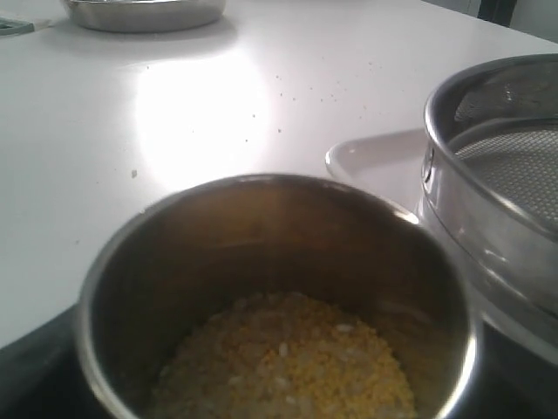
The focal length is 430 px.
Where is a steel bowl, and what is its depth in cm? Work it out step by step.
Position in the image: (136, 17)
Edge pixels: (69, 16), (220, 16)
Size in pixels = 220 - 69 = 151 px
True size ~ 19.8 cm
Depth = focal length * true size / size in pixels = 430 * 19.8 / 151 = 56.4 cm
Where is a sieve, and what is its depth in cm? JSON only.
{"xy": [491, 163], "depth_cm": 24.8}
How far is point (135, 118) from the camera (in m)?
0.33
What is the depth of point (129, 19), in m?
0.55
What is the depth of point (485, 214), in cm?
16.0
